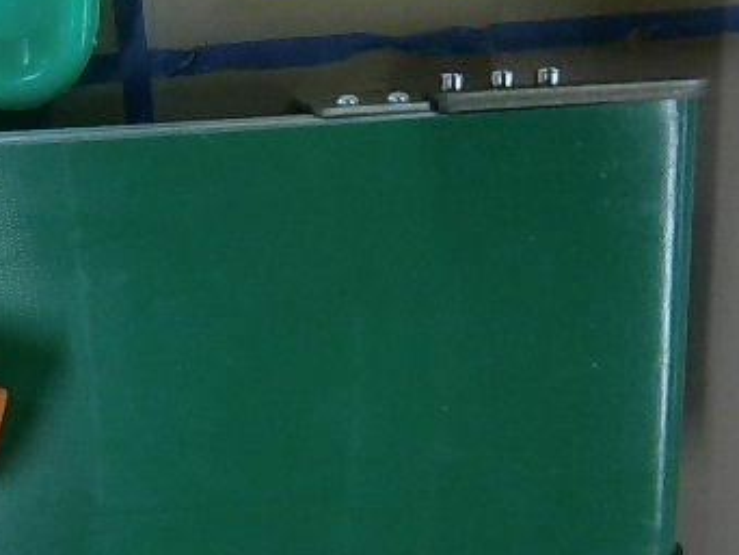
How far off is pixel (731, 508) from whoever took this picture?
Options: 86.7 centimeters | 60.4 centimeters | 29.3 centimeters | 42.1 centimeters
42.1 centimeters
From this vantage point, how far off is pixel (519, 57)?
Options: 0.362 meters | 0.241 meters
0.362 meters
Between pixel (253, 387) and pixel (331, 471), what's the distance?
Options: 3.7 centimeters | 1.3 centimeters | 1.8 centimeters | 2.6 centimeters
3.7 centimeters
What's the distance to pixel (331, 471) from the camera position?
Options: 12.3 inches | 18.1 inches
12.3 inches
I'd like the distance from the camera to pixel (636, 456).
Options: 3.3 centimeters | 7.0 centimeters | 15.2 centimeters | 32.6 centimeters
32.6 centimeters
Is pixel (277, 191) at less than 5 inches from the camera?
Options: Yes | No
No
